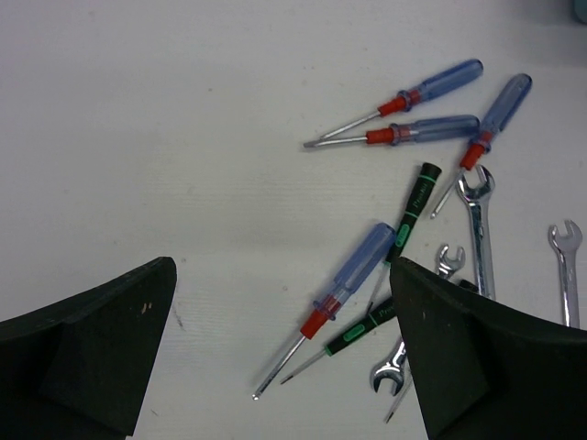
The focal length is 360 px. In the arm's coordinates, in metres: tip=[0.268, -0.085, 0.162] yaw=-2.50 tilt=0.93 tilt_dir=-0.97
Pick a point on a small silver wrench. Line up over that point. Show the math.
Small silver wrench: at (565, 245)
Where the gripper would land: (279, 252)
Error right in the image ≈ 0.267 m
Error up in the image ≈ 0.005 m
Image right, in the arm's axes = (cos(yaw), sin(yaw)) = (cos(-2.50), sin(-2.50)) = (-0.801, -0.598)
Image up, in the arm's axes = (-sin(yaw), cos(yaw)) = (0.598, -0.801)
Move = error right × image right + error up × image up = 0.267 × (-0.801, -0.598) + 0.005 × (0.598, -0.801) = (-0.211, -0.164) m
Goal = tip + move = (0.268, -0.085) + (-0.211, -0.164) = (0.057, -0.249) m
Length of the move = √((-0.211)² + (-0.164)²) = 0.267 m
Lined up before the move (within 0.02 m)? 0.267 ≥ 0.02, so no
